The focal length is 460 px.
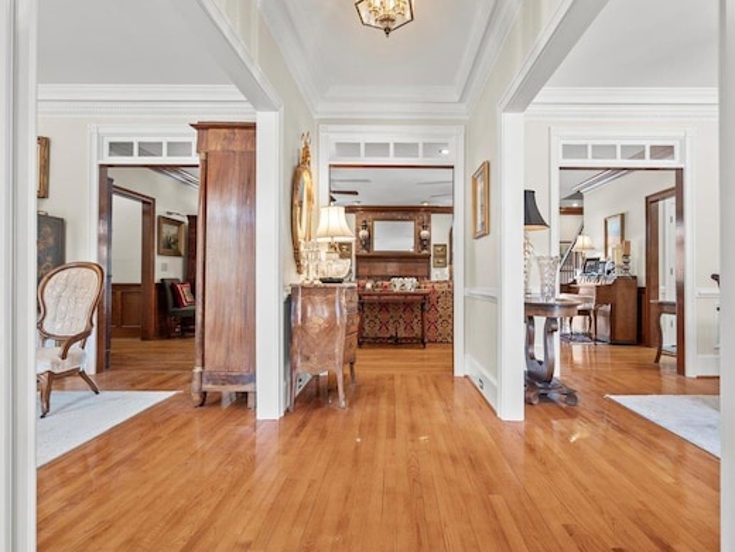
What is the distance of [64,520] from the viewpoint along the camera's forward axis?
6.22ft

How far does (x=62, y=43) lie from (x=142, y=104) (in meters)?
1.01

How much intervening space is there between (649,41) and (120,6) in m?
3.85

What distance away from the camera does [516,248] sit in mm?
3048

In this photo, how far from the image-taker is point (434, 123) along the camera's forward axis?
4618mm

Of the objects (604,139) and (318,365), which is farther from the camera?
(604,139)

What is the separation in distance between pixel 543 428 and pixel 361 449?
118 cm

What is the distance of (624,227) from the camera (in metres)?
7.06

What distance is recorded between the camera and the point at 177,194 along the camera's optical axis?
27.2 feet

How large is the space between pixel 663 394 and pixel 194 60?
4.85 meters

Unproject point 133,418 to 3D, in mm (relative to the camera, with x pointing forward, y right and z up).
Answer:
(3251, -1580, -963)

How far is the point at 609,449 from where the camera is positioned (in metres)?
2.47

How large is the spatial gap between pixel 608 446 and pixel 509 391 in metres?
0.67

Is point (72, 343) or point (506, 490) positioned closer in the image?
point (506, 490)

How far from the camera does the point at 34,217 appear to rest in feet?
3.59

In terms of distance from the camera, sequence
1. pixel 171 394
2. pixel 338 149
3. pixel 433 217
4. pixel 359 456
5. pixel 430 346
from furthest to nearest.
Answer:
1. pixel 433 217
2. pixel 430 346
3. pixel 338 149
4. pixel 171 394
5. pixel 359 456

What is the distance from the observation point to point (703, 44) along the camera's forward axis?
3342mm

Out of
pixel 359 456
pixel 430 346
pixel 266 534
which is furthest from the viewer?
pixel 430 346

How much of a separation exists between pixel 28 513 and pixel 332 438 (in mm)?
1799

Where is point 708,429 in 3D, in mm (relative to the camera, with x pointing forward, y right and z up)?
(2743, 2130, -956)

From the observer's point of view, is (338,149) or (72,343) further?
(338,149)

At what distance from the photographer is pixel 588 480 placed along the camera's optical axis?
6.86 feet

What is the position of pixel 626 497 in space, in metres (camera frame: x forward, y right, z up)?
(1.92, 1.12, -0.95)
